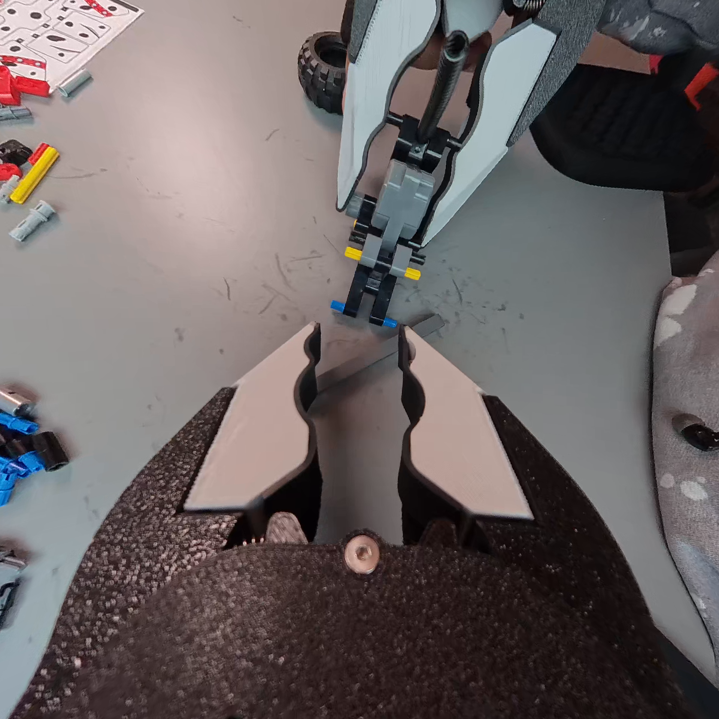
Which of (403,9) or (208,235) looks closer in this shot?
(403,9)

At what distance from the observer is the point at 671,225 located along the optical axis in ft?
1.138

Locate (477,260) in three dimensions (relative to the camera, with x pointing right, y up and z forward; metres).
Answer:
(0.082, 0.068, 0.209)

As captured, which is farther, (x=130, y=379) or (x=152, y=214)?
(x=152, y=214)

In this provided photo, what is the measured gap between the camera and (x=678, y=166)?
25.5cm

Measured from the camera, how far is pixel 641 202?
0.259 metres

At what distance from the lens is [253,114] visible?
214 millimetres

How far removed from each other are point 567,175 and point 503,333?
0.552 ft

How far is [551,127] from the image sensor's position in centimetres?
24.7

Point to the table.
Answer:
(155, 272)

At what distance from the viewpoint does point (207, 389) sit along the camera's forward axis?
0.502ft

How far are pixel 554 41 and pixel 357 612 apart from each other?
21.3 centimetres

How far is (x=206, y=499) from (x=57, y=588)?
0.120 m

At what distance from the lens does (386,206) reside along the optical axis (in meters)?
0.154

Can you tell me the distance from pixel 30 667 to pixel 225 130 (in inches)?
11.30

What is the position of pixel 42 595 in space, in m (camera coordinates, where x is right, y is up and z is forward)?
(-0.125, -0.093, 0.119)

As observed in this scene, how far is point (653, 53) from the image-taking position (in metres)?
0.226

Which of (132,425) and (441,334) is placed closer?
(132,425)
